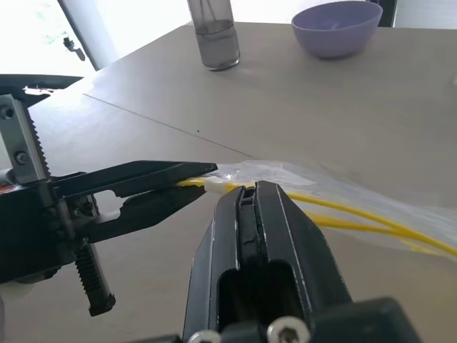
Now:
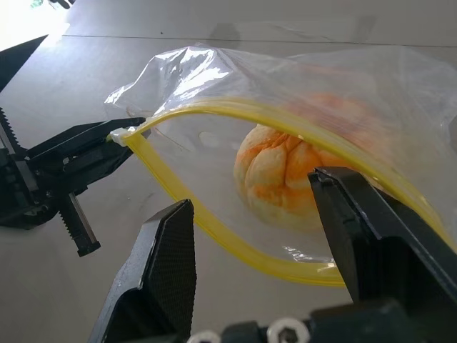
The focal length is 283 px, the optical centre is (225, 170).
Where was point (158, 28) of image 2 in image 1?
[195, 125]
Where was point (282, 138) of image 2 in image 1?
hidden
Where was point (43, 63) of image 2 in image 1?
[52, 114]
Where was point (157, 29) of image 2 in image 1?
[193, 126]
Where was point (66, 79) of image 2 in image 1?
[77, 141]
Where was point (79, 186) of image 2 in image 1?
moved
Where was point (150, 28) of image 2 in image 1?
[185, 121]
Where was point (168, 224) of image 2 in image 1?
on the gripper
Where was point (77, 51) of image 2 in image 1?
[96, 115]
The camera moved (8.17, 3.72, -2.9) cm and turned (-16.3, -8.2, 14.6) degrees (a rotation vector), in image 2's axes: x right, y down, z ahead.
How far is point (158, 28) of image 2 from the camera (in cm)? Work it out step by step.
Match in image 1: (195, 125)
Lens distortion: small
Without the rotation = (195, 125) rotated by (16.3, 8.2, -14.6) degrees = (213, 42)
Disparity in x = 213 - 158 = 55 px
Pixels from centre = 213 - 225 = -12 px
Depth = (focal length × move right - pixels from centre × move ahead) / disparity = (283 × 8.17 - (-12) × (-2.9)) / 55 = (2312.11 - 34.8) / 55 = 2277.31 / 55 = 41.4 cm
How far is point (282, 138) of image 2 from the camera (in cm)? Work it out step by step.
Match in image 1: hidden, so can't triangulate
Depth ≈ 14.3 cm
